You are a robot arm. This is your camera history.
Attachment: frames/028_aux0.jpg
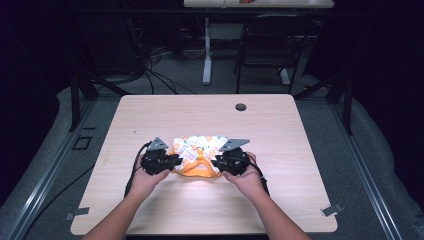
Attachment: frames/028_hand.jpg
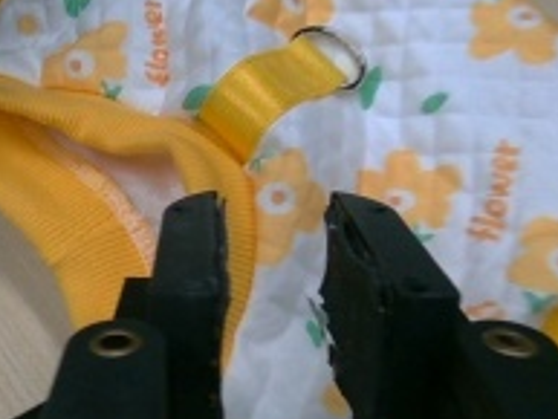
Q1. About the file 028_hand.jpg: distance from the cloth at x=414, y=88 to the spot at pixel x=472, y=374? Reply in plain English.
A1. roughly 13 cm

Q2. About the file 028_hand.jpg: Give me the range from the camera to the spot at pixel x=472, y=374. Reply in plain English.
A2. The camera is 7 cm from the spot at pixel x=472, y=374.

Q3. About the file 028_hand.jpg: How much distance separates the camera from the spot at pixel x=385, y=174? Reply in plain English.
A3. Roughly 17 cm from the viewpoint.

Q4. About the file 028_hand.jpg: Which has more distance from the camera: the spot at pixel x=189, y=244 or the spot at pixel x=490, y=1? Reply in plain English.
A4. That would be the spot at pixel x=490, y=1.

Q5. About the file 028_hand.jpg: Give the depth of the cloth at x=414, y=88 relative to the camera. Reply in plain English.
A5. Roughly 18 cm.

